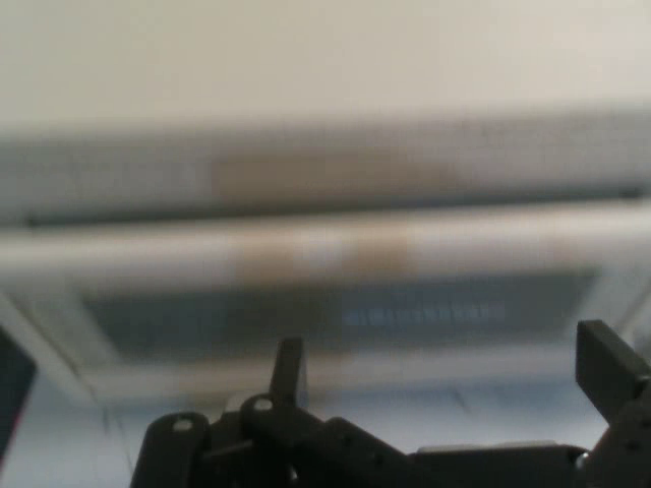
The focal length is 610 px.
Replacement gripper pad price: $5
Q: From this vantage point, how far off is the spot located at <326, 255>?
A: ~11.1 inches
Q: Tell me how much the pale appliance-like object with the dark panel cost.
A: The photo doesn't show what it cost, so I can't tell.
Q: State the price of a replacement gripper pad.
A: A replacement gripper pad costs $5.
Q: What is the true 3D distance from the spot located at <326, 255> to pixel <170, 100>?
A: ~3.9 inches
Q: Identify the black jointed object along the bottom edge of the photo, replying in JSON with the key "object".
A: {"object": "robot gripper"}
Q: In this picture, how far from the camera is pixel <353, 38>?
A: ~11.5 inches
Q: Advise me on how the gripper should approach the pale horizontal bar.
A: Move in slowly with the jaws open, then close them gently around the bar without knocking the surface behind it.
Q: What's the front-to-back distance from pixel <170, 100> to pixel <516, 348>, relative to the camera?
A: ~8.3 inches
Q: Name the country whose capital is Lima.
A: Peru
